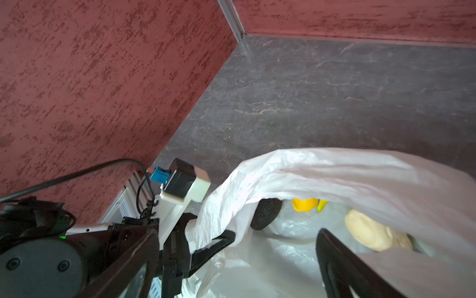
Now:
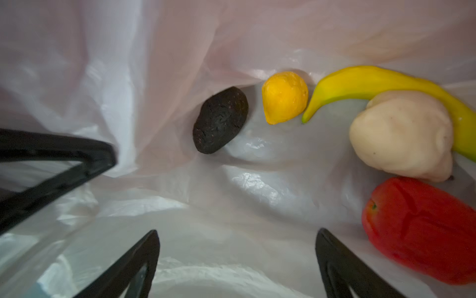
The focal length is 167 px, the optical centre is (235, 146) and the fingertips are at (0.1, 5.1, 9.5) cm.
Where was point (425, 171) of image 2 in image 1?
[386, 248]
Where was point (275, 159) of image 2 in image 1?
[303, 236]
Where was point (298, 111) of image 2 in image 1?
[314, 206]
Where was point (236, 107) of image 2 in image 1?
[275, 202]
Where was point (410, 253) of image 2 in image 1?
out of view
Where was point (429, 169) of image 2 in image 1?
[388, 247]
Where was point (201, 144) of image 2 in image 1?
[254, 224]
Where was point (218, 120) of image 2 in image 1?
[265, 210]
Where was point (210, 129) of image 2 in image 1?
[260, 215]
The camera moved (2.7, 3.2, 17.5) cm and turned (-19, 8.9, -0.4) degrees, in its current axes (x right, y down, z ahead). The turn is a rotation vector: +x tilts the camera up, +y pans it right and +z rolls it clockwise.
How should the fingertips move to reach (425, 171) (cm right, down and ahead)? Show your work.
Same point in image 1: (386, 248)
Lens distortion: small
With the camera's turn undone = (386, 248) rotated by (19, -8.9, 0.4) degrees = (330, 177)
Disparity in x = 330 - 425 = -95 px
Pixels from centre = 330 - 235 = 95 px
Depth = (focal length * move right - pixels from centre * move ahead) / disparity = (167 * 2.7 - 95 * 17.5) / (-95) = (450.9 - 1662.5) / (-95) = -1211.6 / (-95) = 12.8 cm
Right of the camera ~ 14.7 cm
Down from the camera ~ 1.8 cm
From the fingertips = (right, down, depth) - fingertips = (14.7, 1.8, 12.8) - (0.1, 5.1, 9.5) = (14.6, -3.3, 3.3) cm
Between the fingers? no
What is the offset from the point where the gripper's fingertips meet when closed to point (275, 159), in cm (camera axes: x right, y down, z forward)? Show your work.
Same point in image 1: (303, 236)
Lens distortion: small, but non-square pixels can throw off triangulation
Estimated depth ~ 22.2 cm
Right of the camera ~ 5.4 cm
Down from the camera ~ 1.6 cm
From the fingertips = (right, down, depth) - fingertips = (5.4, 1.6, 22.2) - (0.1, 5.1, 9.5) = (5.3, -3.5, 12.7) cm
Between the fingers? no
